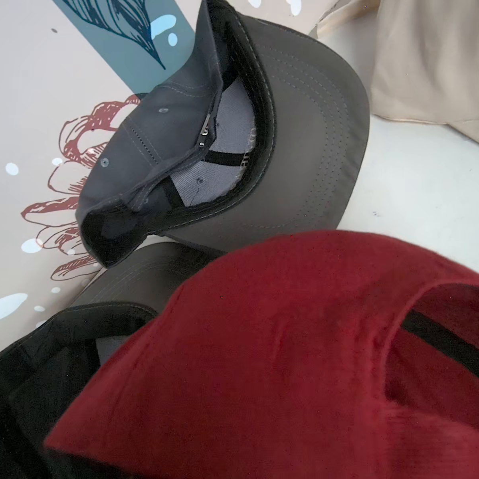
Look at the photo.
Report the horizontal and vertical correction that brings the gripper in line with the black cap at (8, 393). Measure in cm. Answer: Roughly 18.7 cm left and 13.2 cm down.
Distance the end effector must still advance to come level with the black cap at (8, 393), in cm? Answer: Around 8.7 cm to go.
